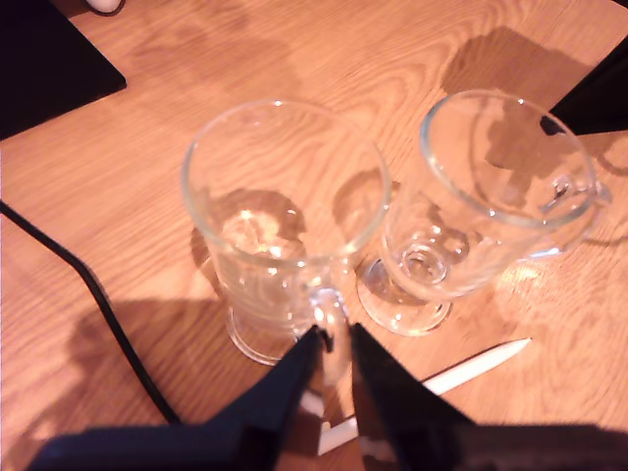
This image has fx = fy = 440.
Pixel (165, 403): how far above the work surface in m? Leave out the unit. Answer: 0.000
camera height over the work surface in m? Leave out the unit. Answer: 0.220
